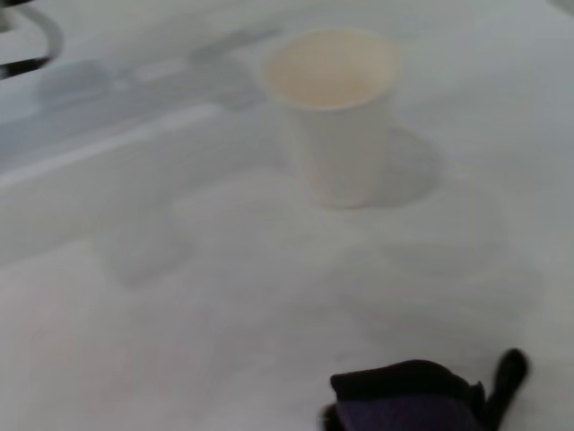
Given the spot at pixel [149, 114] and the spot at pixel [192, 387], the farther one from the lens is the spot at pixel [149, 114].
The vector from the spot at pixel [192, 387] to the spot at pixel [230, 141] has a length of 171 millimetres.
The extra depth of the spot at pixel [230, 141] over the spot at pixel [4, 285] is 64 millimetres.
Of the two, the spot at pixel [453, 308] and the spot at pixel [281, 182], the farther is the spot at pixel [281, 182].
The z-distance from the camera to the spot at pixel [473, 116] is 359 millimetres.
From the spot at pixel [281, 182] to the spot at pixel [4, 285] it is 165 millimetres.
